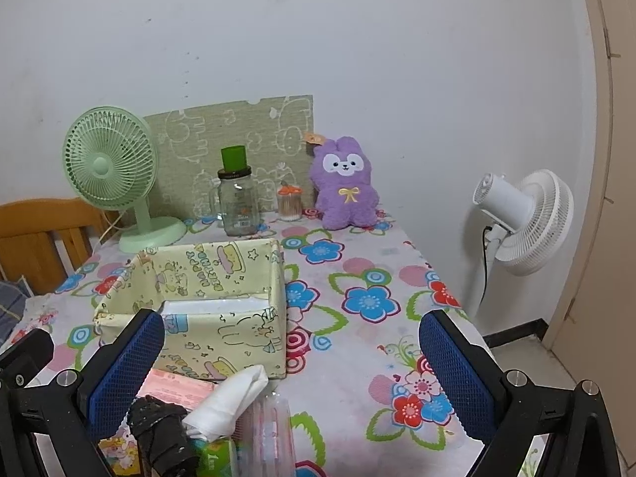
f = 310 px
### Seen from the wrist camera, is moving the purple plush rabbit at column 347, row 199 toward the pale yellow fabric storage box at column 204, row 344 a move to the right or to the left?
Left

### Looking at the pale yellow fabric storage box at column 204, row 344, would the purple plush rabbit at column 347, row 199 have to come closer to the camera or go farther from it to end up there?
Closer

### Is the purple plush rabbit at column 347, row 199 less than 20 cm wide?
Yes

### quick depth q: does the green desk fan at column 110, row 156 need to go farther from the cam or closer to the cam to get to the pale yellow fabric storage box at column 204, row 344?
Closer

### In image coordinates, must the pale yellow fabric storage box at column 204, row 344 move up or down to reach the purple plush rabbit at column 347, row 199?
Up

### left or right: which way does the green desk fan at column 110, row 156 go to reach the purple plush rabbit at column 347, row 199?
Right

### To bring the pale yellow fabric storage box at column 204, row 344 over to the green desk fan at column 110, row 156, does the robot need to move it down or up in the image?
Up

